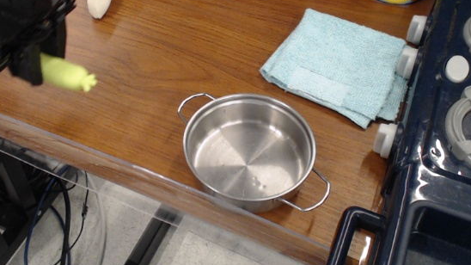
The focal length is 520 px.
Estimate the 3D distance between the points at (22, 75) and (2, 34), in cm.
6.0
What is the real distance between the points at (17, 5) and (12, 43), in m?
0.030
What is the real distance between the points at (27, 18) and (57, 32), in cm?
4.1
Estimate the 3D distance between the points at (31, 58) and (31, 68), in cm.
0.9
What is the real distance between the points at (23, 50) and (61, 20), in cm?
4.5
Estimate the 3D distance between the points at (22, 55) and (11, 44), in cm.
1.2
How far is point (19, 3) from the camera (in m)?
0.382
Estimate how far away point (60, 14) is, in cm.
42.7
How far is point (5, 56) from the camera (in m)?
0.390
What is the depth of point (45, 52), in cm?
45.1
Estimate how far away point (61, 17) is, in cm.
42.6
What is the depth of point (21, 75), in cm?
43.4
